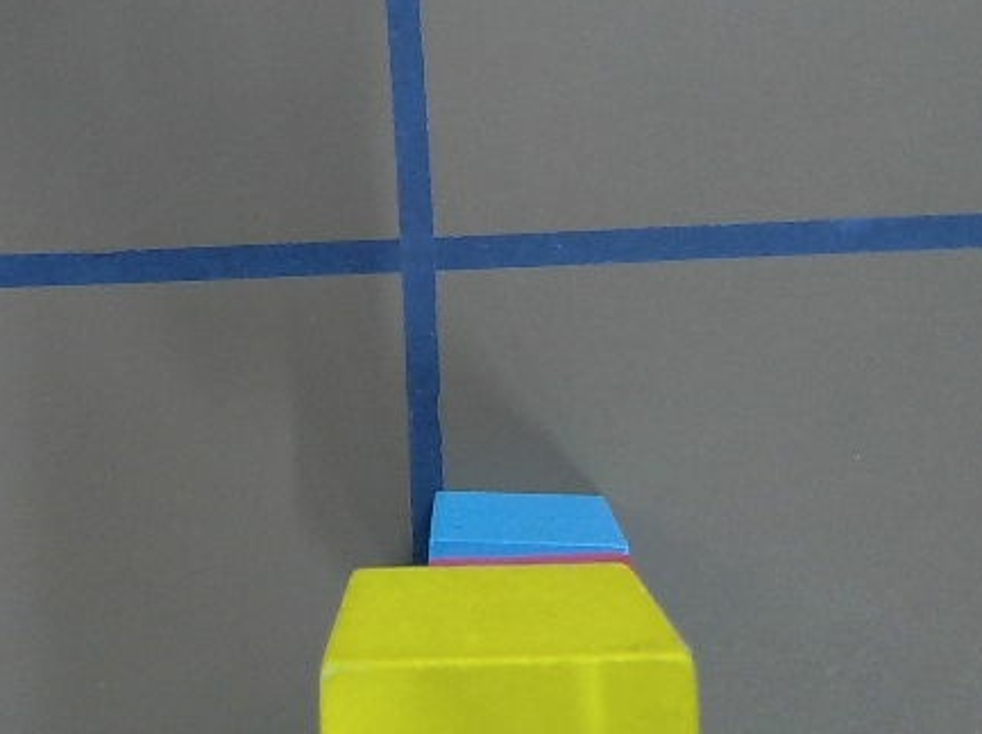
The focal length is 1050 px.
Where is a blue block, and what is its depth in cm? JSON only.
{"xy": [527, 522], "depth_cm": 28.6}
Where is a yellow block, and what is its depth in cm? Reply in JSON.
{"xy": [513, 676], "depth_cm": 14.4}
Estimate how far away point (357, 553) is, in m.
0.32
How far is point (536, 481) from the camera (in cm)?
31.3
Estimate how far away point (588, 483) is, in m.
0.31
